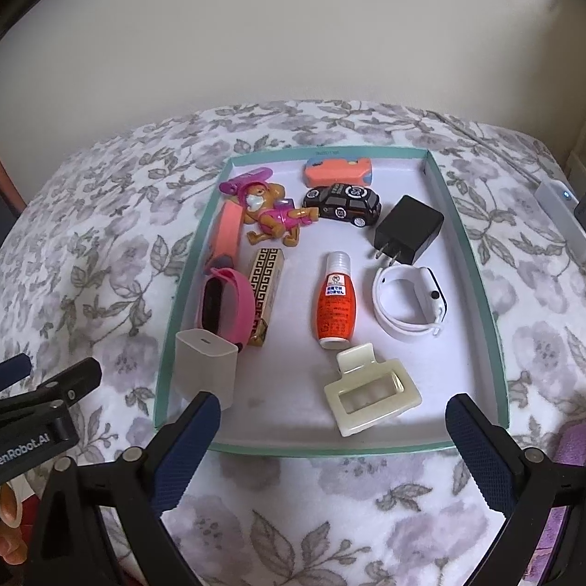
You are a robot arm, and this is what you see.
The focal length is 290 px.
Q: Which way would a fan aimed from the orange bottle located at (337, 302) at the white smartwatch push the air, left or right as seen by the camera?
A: right
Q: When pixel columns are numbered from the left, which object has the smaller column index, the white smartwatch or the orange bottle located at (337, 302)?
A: the orange bottle
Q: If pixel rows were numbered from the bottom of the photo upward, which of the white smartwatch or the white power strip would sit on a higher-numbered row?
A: the white power strip
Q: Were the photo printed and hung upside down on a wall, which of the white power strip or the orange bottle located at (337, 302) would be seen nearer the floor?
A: the white power strip
